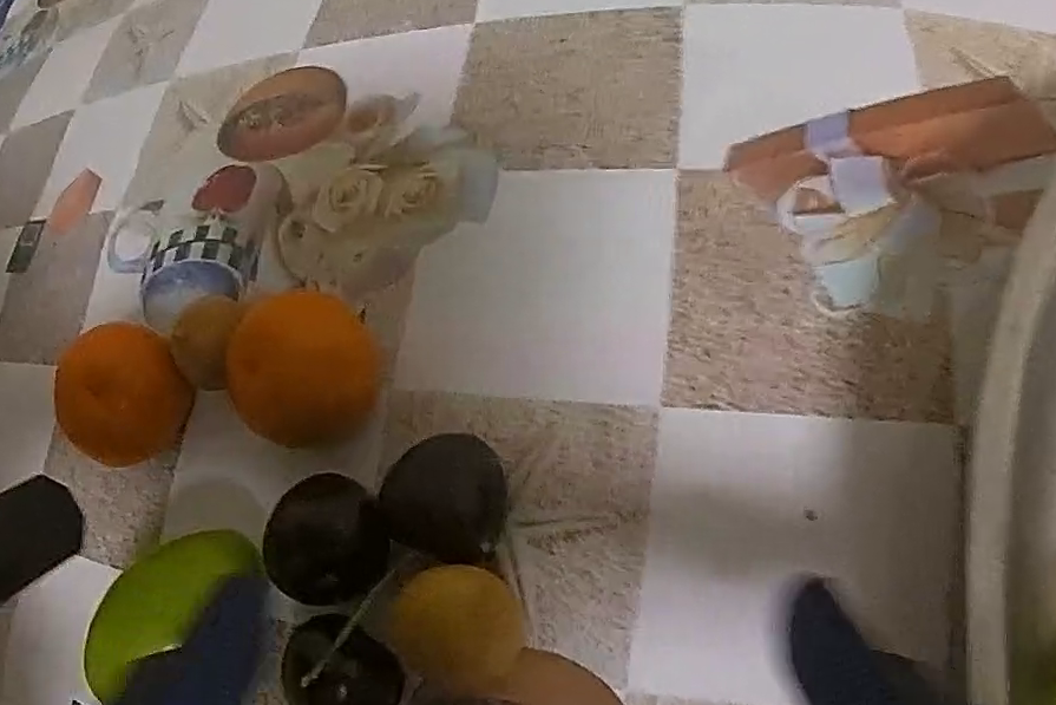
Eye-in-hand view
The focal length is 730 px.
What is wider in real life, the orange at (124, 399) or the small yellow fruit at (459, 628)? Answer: the orange
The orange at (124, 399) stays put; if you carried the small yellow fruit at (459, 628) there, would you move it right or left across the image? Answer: left
